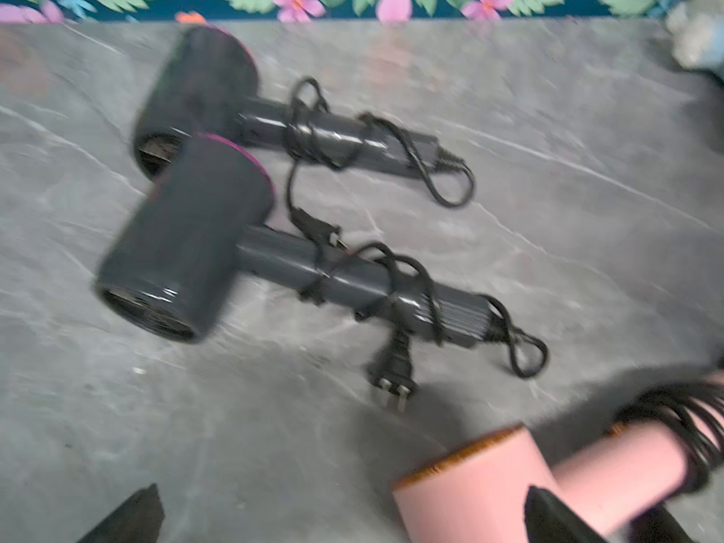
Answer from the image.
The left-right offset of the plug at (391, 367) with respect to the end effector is 27 mm to the right.
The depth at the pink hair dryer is 201 mm.
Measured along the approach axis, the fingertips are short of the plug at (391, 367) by 134 mm.
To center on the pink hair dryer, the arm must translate right.
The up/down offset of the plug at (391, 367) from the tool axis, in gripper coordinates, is 59 mm down.
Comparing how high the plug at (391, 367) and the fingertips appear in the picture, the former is higher.
